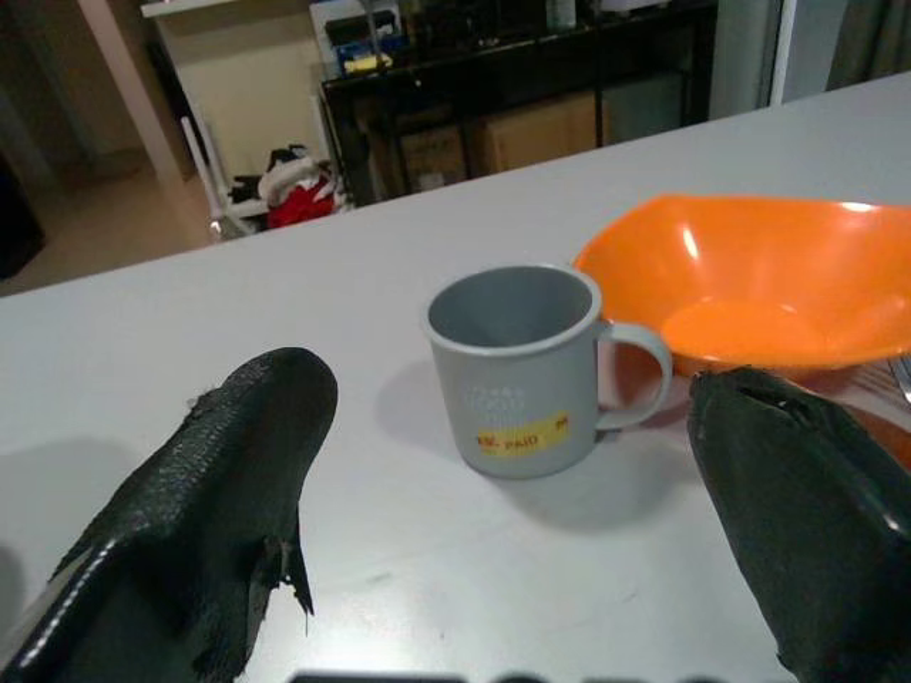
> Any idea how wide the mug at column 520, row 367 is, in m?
0.097m
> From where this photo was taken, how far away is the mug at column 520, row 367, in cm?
23.9cm
